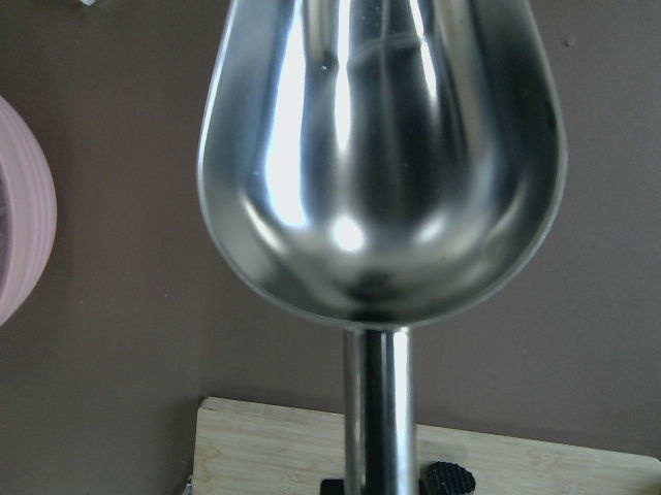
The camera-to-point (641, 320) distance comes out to 32.5 cm.
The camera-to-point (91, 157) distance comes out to 32.8 cm.
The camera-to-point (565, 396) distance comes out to 33.7 cm.
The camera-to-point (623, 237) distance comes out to 31.6 cm.
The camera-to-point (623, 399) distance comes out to 33.5 cm.
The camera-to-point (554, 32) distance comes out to 29.7 cm.
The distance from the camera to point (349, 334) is 11.0 cm.
